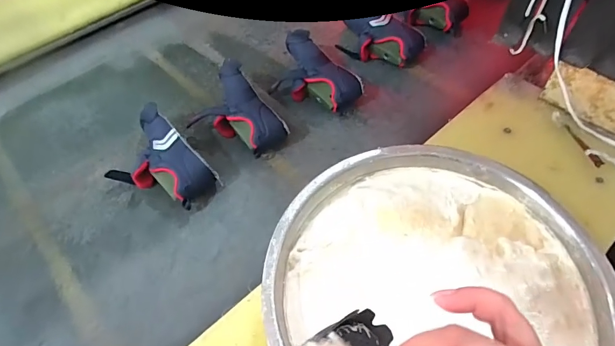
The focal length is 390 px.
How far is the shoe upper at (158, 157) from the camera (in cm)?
63.3
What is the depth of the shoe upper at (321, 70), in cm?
75.3
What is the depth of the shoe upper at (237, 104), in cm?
69.0
